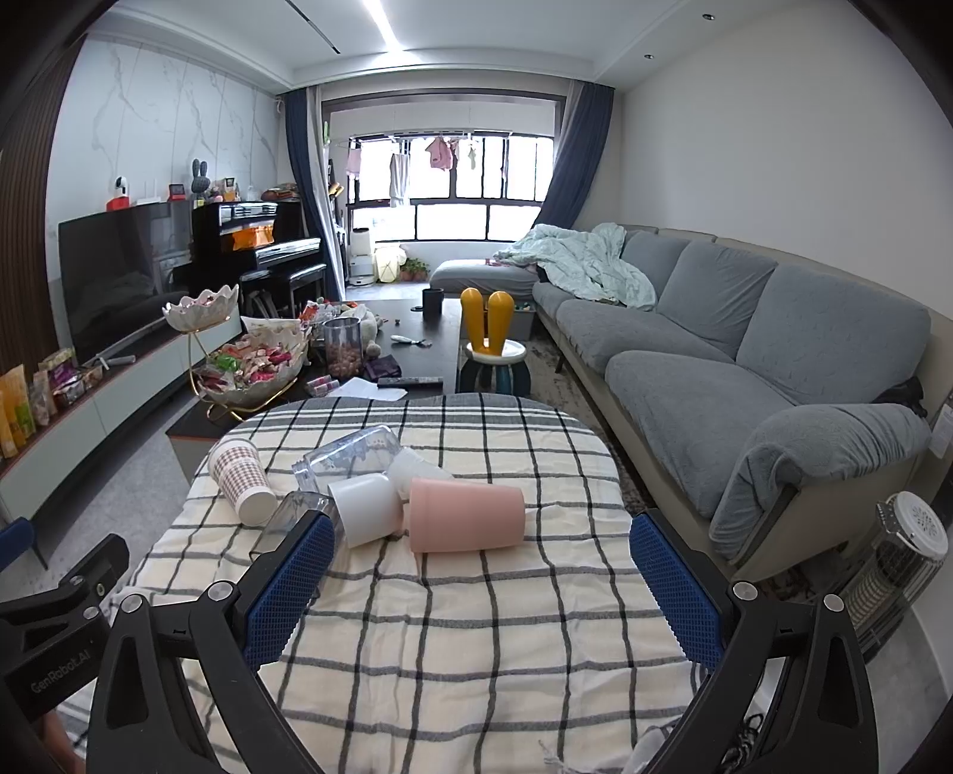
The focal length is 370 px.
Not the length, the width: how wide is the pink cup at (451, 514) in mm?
65 millimetres
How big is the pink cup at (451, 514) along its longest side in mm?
106 millimetres
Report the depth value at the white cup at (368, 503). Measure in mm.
329 millimetres
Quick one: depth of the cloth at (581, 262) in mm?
2275 millimetres
